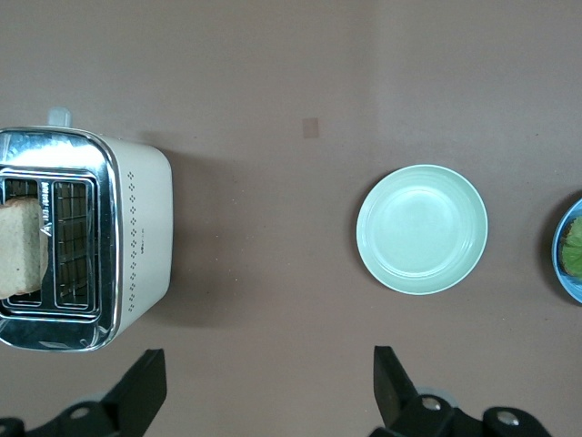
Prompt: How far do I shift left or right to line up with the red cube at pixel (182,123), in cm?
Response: Red cube not found.

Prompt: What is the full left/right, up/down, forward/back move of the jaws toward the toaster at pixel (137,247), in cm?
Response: left 18; up 1; forward 26

